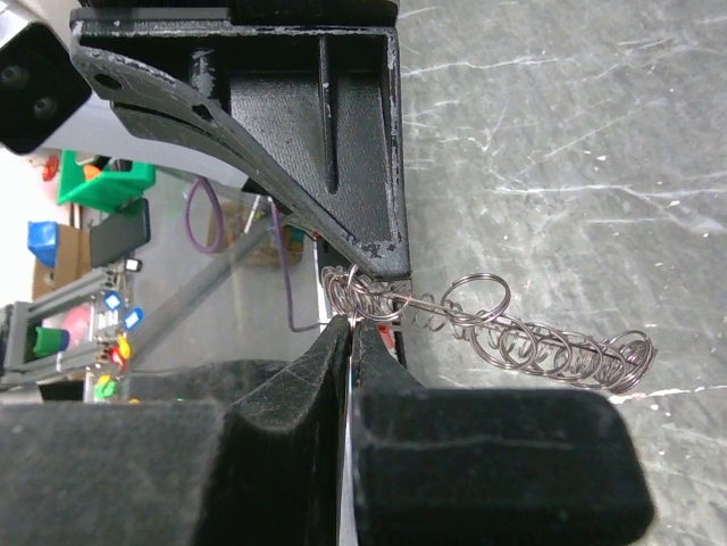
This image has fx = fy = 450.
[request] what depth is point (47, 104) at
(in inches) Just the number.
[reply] 6.6
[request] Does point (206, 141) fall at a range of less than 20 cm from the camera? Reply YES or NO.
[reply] YES.
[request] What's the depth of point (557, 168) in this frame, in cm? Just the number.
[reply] 39.4
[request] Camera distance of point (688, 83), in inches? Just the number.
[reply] 13.9
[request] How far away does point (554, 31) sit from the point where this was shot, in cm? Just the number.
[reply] 42.2
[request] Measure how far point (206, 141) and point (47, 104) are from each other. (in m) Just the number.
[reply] 0.064
